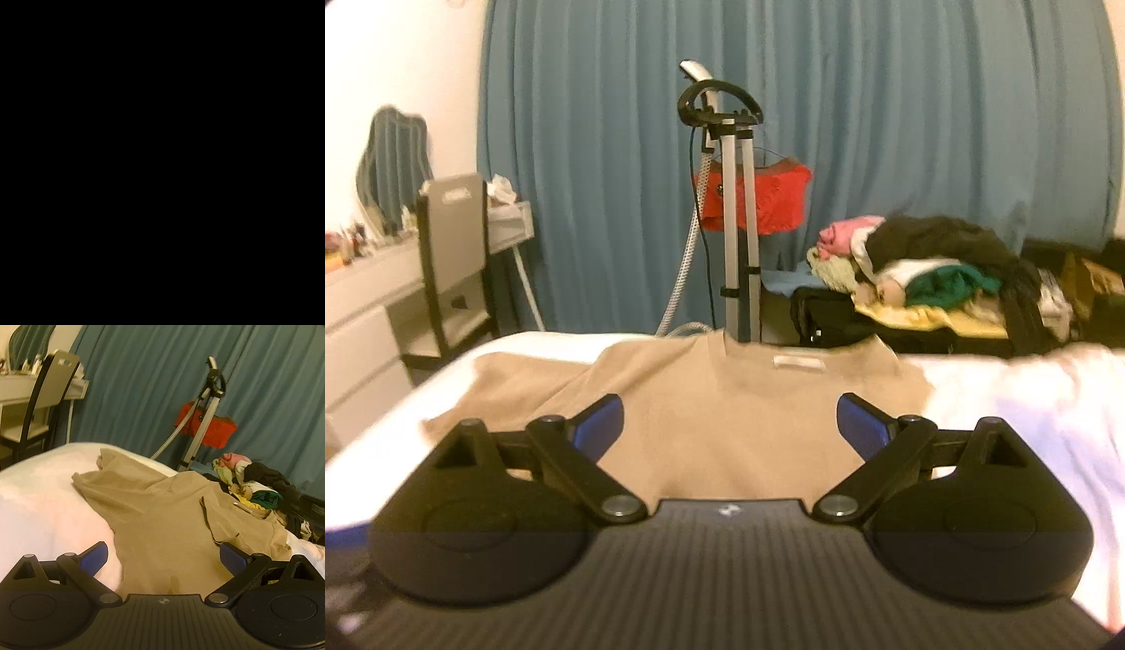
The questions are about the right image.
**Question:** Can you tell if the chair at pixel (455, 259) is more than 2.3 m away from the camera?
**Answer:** no

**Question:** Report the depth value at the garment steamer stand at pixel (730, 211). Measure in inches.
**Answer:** It's roughly 34.4 in from the lens.

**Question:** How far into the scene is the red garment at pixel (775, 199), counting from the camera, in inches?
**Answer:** The camera is 38.8 in from the red garment at pixel (775, 199).

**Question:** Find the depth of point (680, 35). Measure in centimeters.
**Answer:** Around 114.4 cm.

